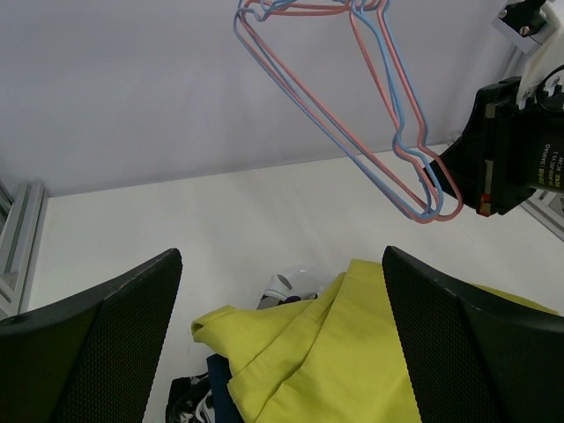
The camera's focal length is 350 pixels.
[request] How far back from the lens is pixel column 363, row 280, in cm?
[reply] Close to 38.7 cm.
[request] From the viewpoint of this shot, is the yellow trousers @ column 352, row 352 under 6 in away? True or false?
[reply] False.
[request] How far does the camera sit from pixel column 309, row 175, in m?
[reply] I'd say 0.818 m.
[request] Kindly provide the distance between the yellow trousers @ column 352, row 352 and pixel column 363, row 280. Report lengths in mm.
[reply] Just about 106 mm.
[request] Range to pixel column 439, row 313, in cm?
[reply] Somewhere near 9.7 cm.
